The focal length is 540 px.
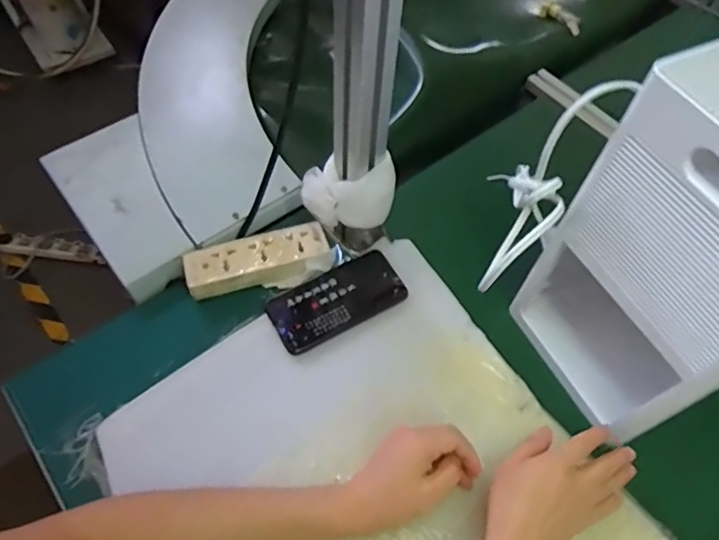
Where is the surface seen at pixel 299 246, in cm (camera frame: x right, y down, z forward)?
(-7.3, -2.8, 65.9)

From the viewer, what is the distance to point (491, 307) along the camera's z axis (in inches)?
29.70

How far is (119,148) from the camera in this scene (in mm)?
725

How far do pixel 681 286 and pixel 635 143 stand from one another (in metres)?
0.118

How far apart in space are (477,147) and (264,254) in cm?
38.8

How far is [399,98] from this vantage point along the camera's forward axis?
811 mm

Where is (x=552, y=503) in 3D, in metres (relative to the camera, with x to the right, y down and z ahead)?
(0.167, 0.202, 0.472)

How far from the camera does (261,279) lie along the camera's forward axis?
2.134 ft

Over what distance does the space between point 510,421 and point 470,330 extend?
107 millimetres

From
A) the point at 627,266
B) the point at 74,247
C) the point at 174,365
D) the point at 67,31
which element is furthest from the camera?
the point at 67,31

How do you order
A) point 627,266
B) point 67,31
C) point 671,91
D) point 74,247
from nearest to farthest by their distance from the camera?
point 671,91, point 627,266, point 74,247, point 67,31

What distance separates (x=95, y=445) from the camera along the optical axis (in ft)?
1.843

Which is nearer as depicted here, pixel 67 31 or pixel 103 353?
pixel 103 353

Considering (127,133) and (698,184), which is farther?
(127,133)

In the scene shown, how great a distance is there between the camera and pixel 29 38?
2069 mm

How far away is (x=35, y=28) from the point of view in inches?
78.80

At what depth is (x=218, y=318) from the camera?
63.4 centimetres

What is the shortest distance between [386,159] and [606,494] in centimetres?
39.5

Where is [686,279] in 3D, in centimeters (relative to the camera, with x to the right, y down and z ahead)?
(25.3, 0.7, 42.0)

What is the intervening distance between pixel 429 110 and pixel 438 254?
9.03 inches

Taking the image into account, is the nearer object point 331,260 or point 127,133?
point 331,260

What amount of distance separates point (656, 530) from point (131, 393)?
1.812 ft

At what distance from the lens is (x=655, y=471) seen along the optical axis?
0.897m
